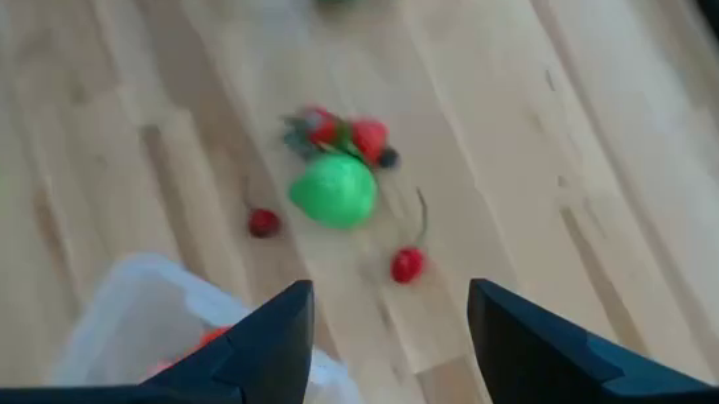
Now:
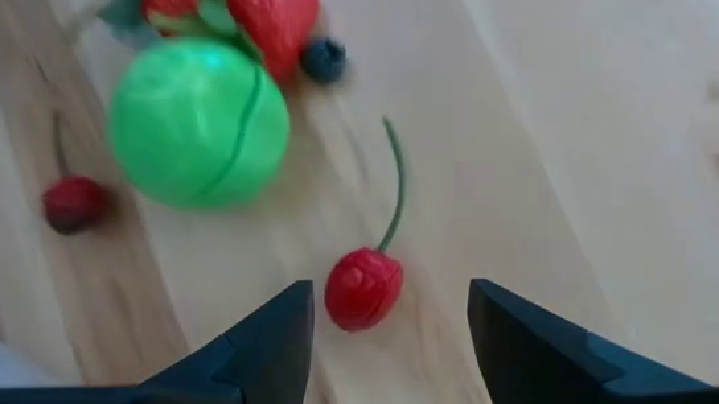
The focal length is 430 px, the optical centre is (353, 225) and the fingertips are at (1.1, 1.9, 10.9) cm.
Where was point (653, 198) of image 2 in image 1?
[535, 227]
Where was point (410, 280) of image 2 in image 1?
[429, 261]
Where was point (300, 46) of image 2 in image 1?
[380, 154]
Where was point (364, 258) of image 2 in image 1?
[408, 250]
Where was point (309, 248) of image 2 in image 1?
[381, 247]
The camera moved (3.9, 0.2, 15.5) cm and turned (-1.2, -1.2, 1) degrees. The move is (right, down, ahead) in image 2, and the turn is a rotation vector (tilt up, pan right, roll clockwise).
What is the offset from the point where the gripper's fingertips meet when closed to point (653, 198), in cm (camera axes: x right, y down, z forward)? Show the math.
In image 1: (535, 227)
Lens distortion: small
Without the rotation = (535, 227) rotated by (1.2, 1.2, -1) degrees = (546, 215)
Shift in x = 546 - 653 = -107 px
Pixels from centre = 546 - 353 = 193 px
Depth = (focal length * move right - pixels from centre * move ahead) / shift = (430 * 3.9 - 193 * 15.5) / (-107) = (1677 - 2991.5) / (-107) = -1314.5 / (-107) = 12.3 cm
Right of the camera = (x - centre x) * depth / focal length = (653 - 353) * 12.3 / 430 = 8.6 cm
Down from the camera = (y - centre y) * depth / focal length = (198 - 225) * 12.3 / 430 = -0.8 cm
Offset = (right, down, depth) - fingertips = (8.6, -0.8, 12.3) - (1.1, 1.9, 10.9) = (7.5, -2.7, 1.4) cm
Between the fingers? no
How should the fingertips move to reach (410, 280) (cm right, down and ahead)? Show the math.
In image 1: (429, 261)
Lens distortion: small
Without the rotation = (429, 261) rotated by (1.2, 1.2, -1) degrees = (439, 251)
Shift in x = 439 - 410 = 29 px
Pixels from centre = 439 - 353 = 86 px
Depth = (focal length * move right - pixels from centre * move ahead) / shift = (430 * 3.9 - 86 * 15.5) / 29 = (1677 - 1333) / 29 = 344 / 29 = 11.9 cm
Right of the camera = (x - centre x) * depth / focal length = (410 - 353) * 11.9 / 430 = 1.6 cm
Down from the camera = (y - centre y) * depth / focal length = (280 - 225) * 11.9 / 430 = 1.5 cm
Offset = (right, down, depth) - fingertips = (1.6, 1.5, 11.9) - (1.1, 1.9, 10.9) = (0.5, -0.4, 1.0) cm
Between the fingers? maybe
